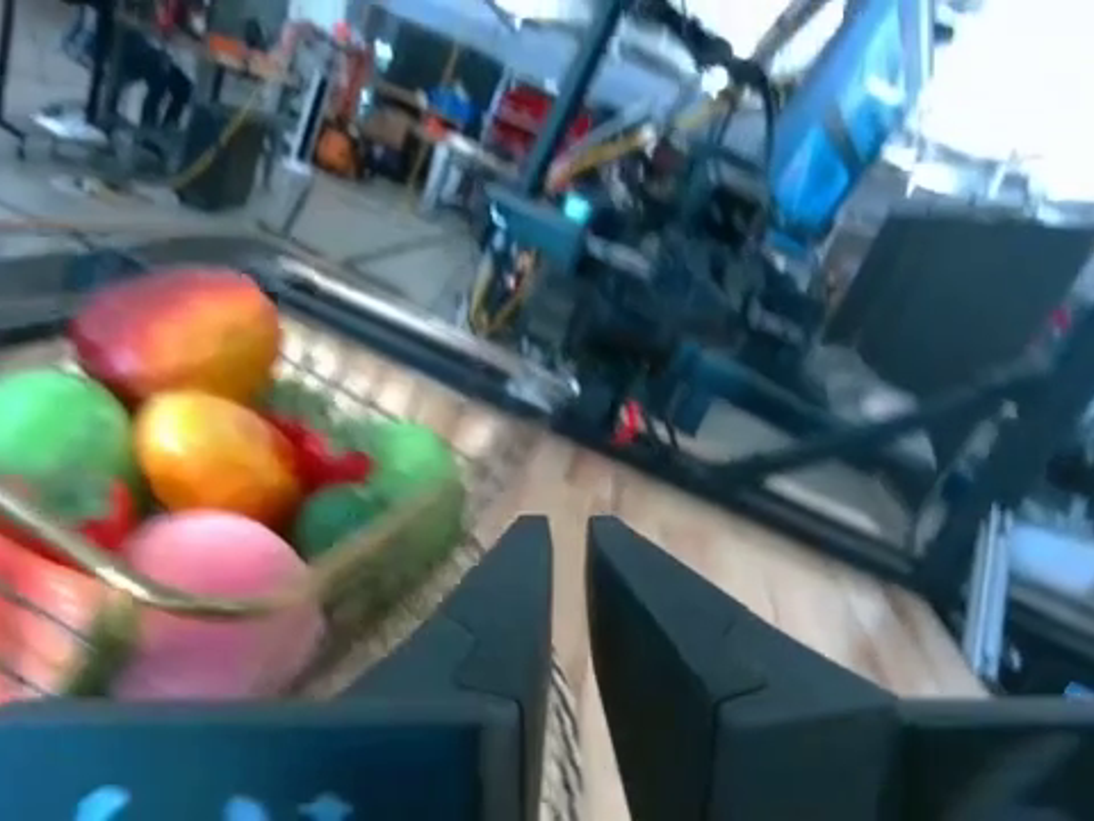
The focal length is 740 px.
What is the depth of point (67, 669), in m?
0.207
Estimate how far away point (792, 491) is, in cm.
74.3
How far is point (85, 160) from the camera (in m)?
3.521
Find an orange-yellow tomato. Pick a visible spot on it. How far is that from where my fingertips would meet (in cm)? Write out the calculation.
Where the fingertips would meet: pixel (572, 549), depth ≈ 11.0 cm
Orange-yellow tomato: pixel (215, 457), depth ≈ 28.3 cm
Ahead = object depth - fingertip depth = 28.3 - 11.0 = 17.3 cm
Right of the fingertips ≈ -12.1 cm
Down from the fingertips ≈ -0.5 cm
Straight-line distance = √(ahead² + right² + down²) = √(17.3² + (-12.1)² + (-0.5)²) = 21.1 cm
